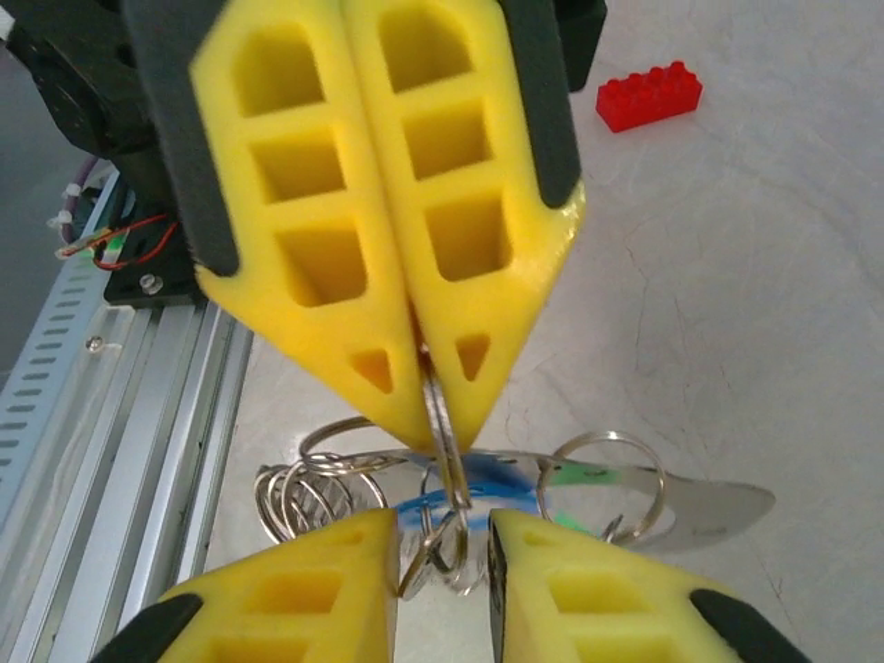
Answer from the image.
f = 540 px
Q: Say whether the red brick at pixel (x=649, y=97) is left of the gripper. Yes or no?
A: No.
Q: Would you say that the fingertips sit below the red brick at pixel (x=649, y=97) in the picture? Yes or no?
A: Yes.
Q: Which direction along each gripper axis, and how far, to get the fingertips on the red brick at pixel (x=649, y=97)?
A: Right: 144 mm; up: 54 mm; forward: 337 mm.
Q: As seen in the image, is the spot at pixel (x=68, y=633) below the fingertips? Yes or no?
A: Yes.
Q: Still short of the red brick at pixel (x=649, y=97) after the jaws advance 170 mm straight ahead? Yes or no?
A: Yes.
